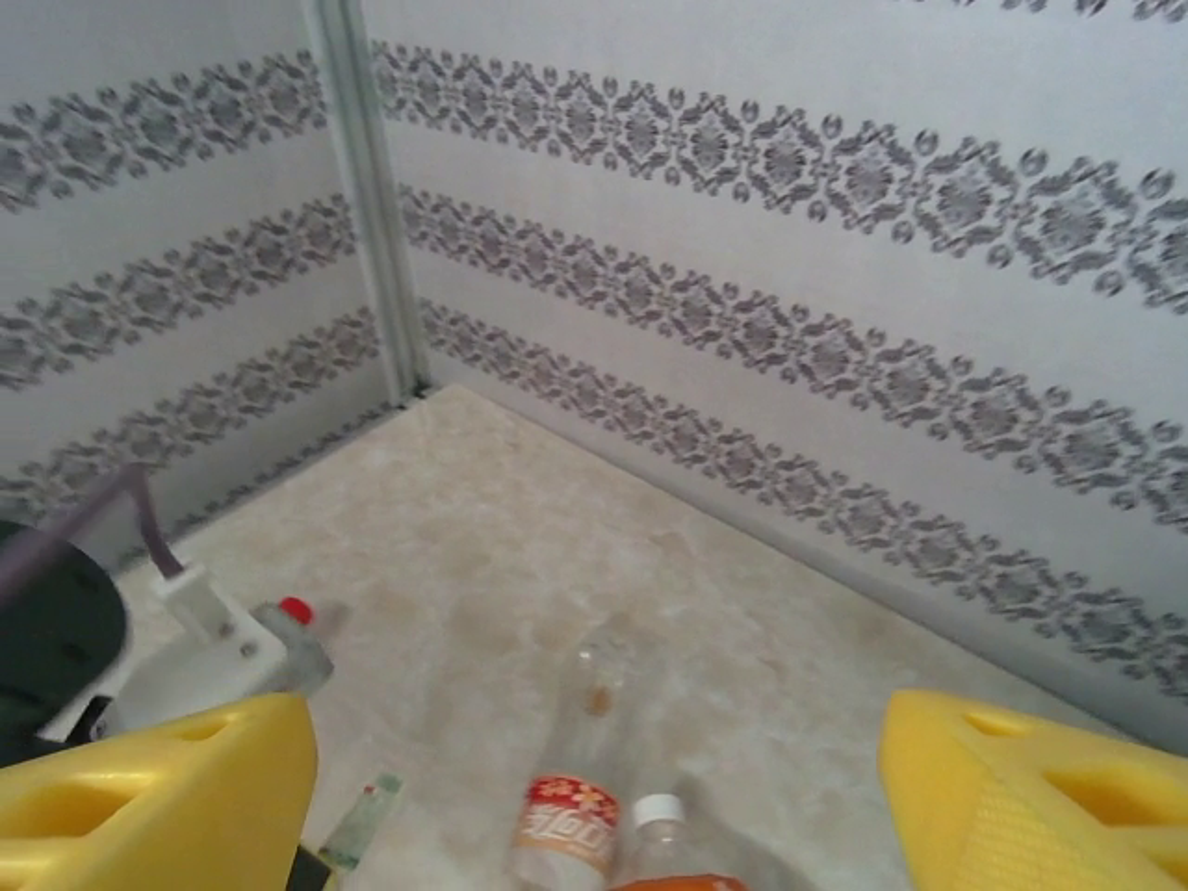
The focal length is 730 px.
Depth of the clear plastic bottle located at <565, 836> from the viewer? approx. 42.4 cm
